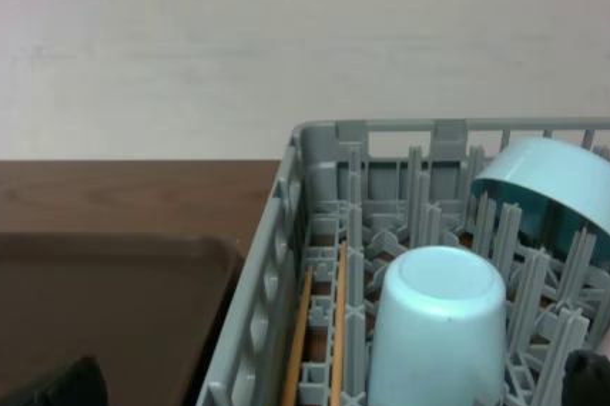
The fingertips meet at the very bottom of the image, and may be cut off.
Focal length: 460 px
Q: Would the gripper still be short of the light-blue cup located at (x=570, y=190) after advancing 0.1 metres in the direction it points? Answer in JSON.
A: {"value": true}
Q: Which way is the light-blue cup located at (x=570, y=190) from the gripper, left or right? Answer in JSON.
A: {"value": "right"}
